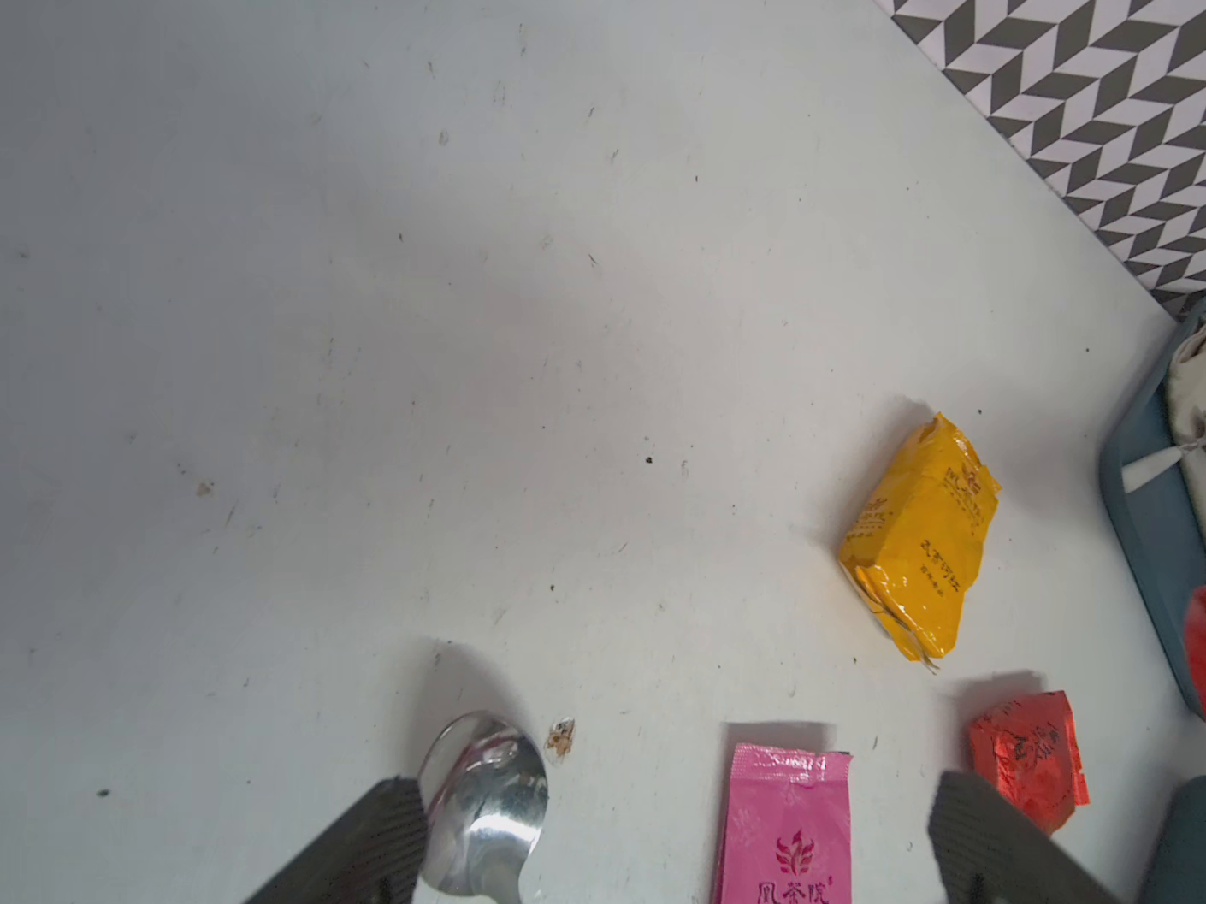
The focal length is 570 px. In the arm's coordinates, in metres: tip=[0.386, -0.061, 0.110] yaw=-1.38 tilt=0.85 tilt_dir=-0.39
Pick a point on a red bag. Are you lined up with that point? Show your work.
Red bag: at (1026, 758)
Spot straight below the gripper: (462, 681)
Gap right in the image ~ 0.274 m
Gap up in the image ~ -0.054 m
Image right, in the arm's axes = (cos(yaw), sin(yaw)) = (cos(-1.38), sin(-1.38)) = (0.190, -0.982)
Image up, in the arm's axes = (-sin(yaw), cos(yaw)) = (0.982, 0.190)
Move = gap right * image right + gap up * image up = 0.274 * (0.190, -0.982) + (-0.054) * (0.982, 0.190) = (-0.001, -0.279) m
New position = tip + move = (0.386, -0.061) + (-0.001, -0.279) = (0.385, -0.340) m
Distance to move = sqrt((-0.001)**2 + (-0.279)**2) = 0.279 m
Lined up (within 0.02 m)? 0.279 >= 0.02, so no
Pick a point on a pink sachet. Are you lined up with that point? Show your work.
Pink sachet: at (787, 836)
Spot straight below the gripper: (462, 681)
Gap right in the image ~ 0.123 m
Gap up in the image ~ -0.061 m
Image right, in the arm's axes = (cos(yaw), sin(yaw)) = (cos(-1.38), sin(-1.38)) = (0.190, -0.982)
Image up, in the arm's axes = (-sin(yaw), cos(yaw)) = (0.982, 0.190)
Move = gap right * image right + gap up * image up = 0.123 * (0.190, -0.982) + (-0.061) * (0.982, 0.190) = (-0.037, -0.132) m
New position = tip + move = (0.386, -0.061) + (-0.037, -0.132) = (0.349, -0.193) m
Distance to move = sqrt((-0.037)**2 + (-0.132)**2) = 0.137 m
Lined up (within 0.02 m)? 0.137 >= 0.02, so no
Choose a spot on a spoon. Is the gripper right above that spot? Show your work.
Spoon: at (485, 794)
Spot straight below the gripper: (462, 681)
Gap right in the image ~ 0.006 m
Gap up in the image ~ -0.028 m
Image right, in the arm's axes = (cos(yaw), sin(yaw)) = (cos(-1.38), sin(-1.38)) = (0.190, -0.982)
Image up, in the arm's axes = (-sin(yaw), cos(yaw)) = (0.982, 0.190)
Move = gap right * image right + gap up * image up = 0.006 * (0.190, -0.982) + (-0.028) * (0.982, 0.190) = (-0.026, -0.011) m
New position = tip + move = (0.386, -0.061) + (-0.026, -0.011) = (0.360, -0.072) m
Distance to move = sqrt((-0.026)**2 + (-0.011)**2) = 0.028 m
Lined up (within 0.02 m)? 0.028 >= 0.02, so no
